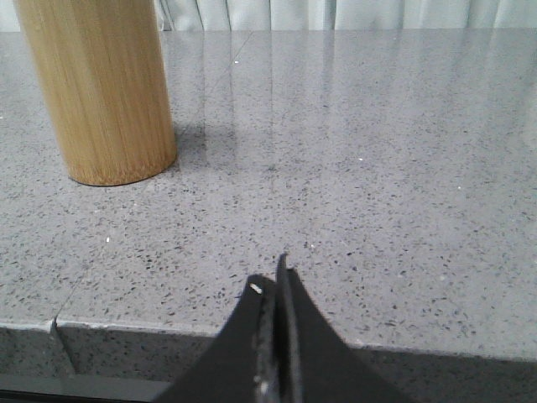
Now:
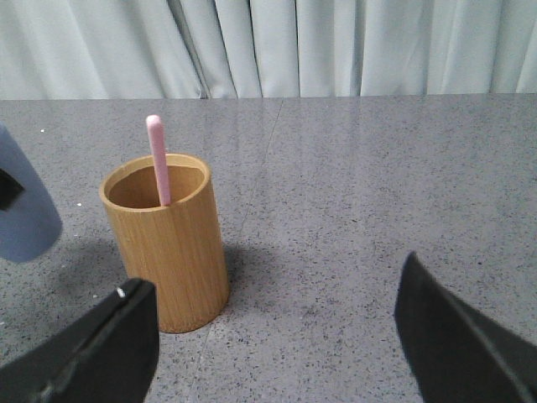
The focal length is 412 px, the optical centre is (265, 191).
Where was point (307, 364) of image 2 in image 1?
[265, 207]
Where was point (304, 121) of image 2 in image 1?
[275, 44]
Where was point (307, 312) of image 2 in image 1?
[268, 169]
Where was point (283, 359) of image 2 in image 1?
[236, 204]
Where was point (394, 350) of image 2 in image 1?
[369, 194]
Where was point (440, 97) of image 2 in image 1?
[417, 30]
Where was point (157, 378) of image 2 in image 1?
[75, 221]
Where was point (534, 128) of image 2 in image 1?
[515, 47]
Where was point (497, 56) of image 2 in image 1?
out of view
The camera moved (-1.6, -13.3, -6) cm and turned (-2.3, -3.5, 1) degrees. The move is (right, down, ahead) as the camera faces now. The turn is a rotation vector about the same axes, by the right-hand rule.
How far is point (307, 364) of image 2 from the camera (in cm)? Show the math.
Match in image 1: (265, 207)
Lens distortion: small
Corrected for the turn = (265, 207) rotated by (2.3, 3.5, -1) degrees = (290, 190)
Disparity in y = 190 − 364 = -174 px
Pixels from centre = 190 − 191 = -1 px
Depth = (focal length × move down − pixels from centre × move ahead) / disparity = (412 × (-13.3) − (-1) × (-6)) / (-174) = (-5479.6 − 6) / (-174) = -5485.6 / (-174) = 31.5 cm
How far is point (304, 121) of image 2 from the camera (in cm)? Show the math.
Match in image 1: (275, 44)
Lens distortion: small
Corrected for the turn = (275, 44) rotated by (2.3, 3.5, -1) degrees = (298, 24)
Disparity in y = 24 − 121 = -97 px
Pixels from centre = 24 − 191 = -167 px
Depth = (focal length × move down − pixels from centre × move ahead) / disparity = (412 × (-13.3) − (-167) × (-6)) / (-97) = (-5479.6 − 1002) / (-97) = -6481.6 / (-97) = 66.8 cm
